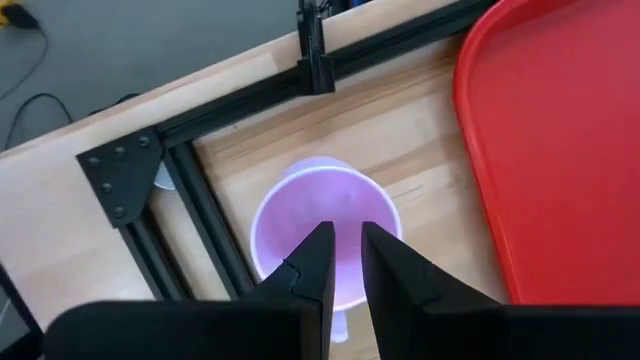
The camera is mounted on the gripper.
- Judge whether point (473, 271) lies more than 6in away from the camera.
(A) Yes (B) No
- A
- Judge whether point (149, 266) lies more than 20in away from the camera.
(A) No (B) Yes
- A
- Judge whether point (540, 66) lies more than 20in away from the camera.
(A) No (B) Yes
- A
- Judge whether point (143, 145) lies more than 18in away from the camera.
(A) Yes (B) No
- B
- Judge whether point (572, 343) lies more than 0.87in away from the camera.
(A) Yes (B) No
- A
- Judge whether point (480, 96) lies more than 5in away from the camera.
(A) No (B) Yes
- B
